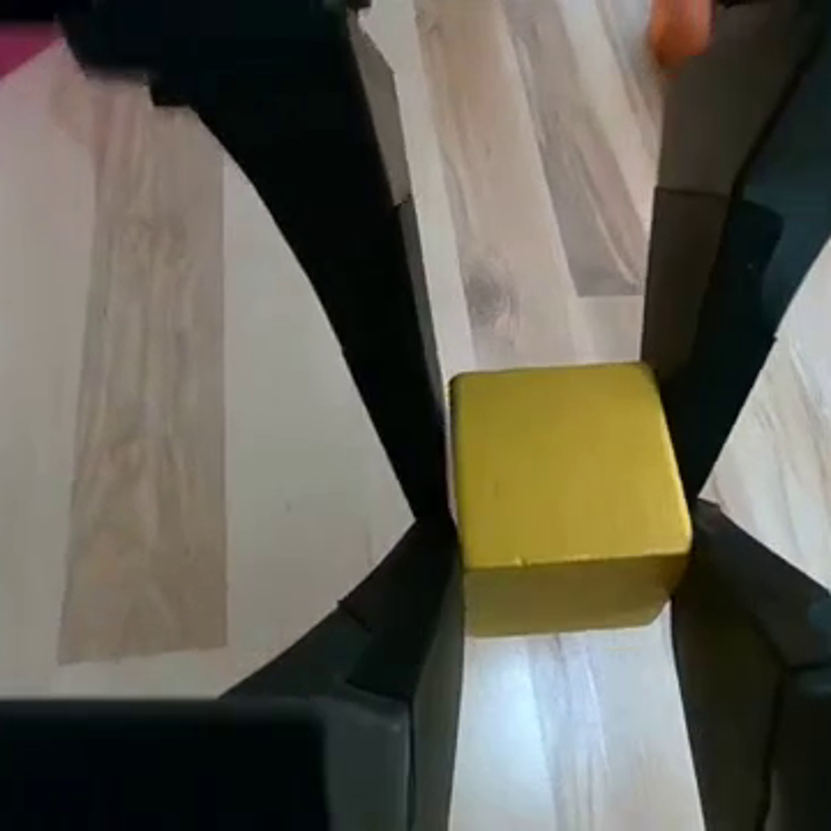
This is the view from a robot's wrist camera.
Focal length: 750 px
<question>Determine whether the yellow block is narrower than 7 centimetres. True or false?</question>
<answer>true</answer>
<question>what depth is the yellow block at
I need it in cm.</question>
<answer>The yellow block sits 9.7 centimetres from the camera.</answer>
